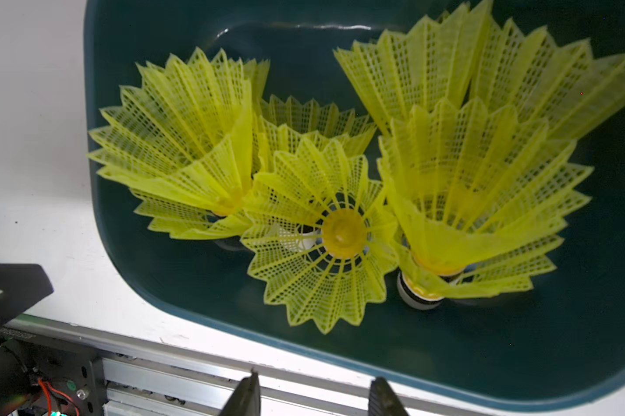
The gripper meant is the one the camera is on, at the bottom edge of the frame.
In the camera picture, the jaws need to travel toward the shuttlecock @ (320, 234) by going up.
